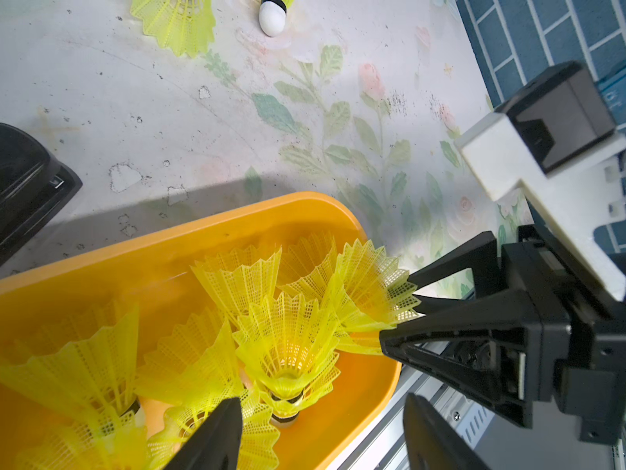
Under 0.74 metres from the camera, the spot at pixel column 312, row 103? Yep
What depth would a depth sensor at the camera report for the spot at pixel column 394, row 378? 0.198 metres
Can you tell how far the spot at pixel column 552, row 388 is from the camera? 0.113 metres
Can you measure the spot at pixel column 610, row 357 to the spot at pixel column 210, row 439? 0.148 metres
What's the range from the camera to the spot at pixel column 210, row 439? 0.069 metres
